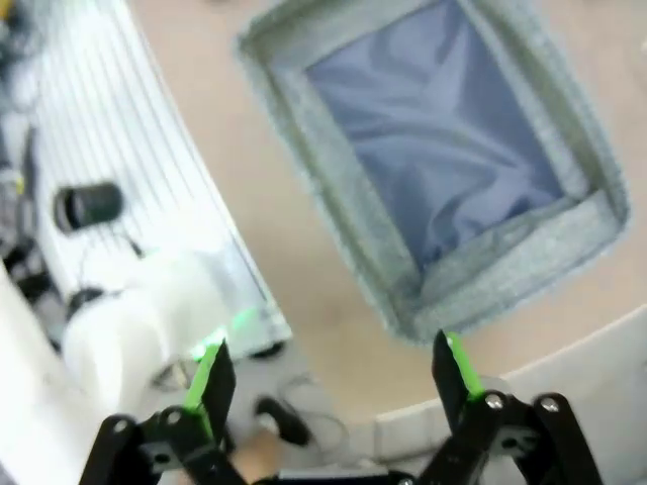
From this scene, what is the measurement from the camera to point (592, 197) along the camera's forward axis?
0.237 meters

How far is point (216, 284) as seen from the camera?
19.76 inches

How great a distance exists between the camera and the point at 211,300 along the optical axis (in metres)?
0.486

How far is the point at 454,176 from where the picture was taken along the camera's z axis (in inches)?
11.92

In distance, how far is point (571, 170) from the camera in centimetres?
26.7

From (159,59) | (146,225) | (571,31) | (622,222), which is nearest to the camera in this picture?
(622,222)

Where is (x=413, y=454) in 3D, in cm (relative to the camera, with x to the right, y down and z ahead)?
(38.8, 85.4, 137.8)

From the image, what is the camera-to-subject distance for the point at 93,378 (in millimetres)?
273

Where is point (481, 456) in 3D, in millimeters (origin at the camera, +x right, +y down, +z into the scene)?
(37, 48, 72)

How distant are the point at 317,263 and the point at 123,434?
0.280m

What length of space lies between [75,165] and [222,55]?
42.1cm

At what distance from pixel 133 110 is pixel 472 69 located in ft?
1.633

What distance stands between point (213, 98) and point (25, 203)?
54.7 cm

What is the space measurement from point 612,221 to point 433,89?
18.6cm

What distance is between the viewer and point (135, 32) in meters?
0.479

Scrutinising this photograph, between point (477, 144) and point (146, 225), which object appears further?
point (146, 225)

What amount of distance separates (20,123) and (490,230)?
0.875 metres

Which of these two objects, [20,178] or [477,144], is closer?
[477,144]

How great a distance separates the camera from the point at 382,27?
0.284 meters

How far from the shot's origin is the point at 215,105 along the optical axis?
33.8 centimetres

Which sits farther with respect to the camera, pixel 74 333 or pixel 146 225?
pixel 146 225

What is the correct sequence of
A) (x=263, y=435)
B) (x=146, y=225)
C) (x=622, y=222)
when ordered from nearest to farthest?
(x=622, y=222) → (x=146, y=225) → (x=263, y=435)

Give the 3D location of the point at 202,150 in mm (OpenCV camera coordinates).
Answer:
(-122, -105, 353)
